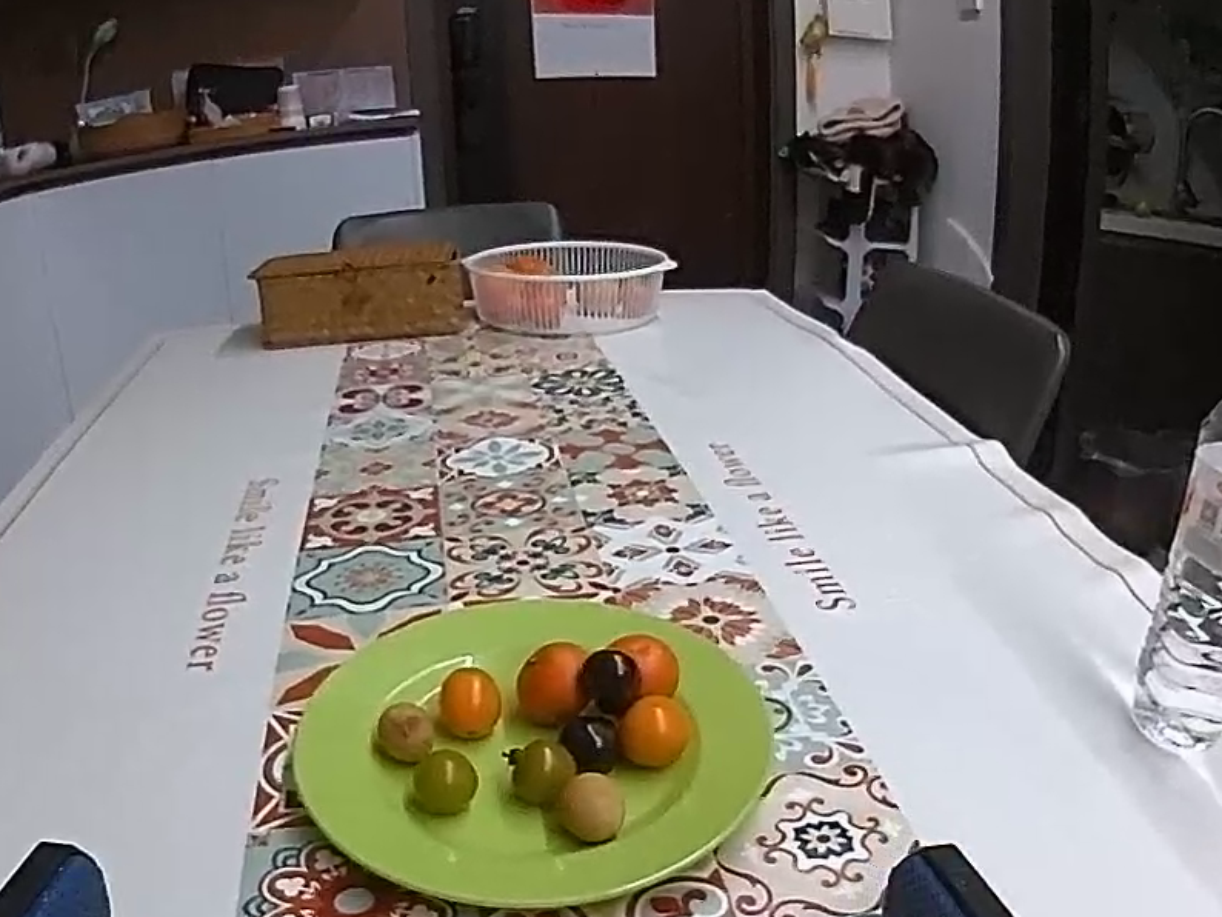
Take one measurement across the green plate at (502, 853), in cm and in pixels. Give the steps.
True size: about 21.4 cm
Opposite edges: (292, 777), (770, 730)
Size in the image = sqrt((770 - 292)^2 + (777 - 730)^2) = 480 px
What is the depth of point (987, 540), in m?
0.602
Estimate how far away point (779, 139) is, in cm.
218.8
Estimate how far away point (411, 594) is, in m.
0.575
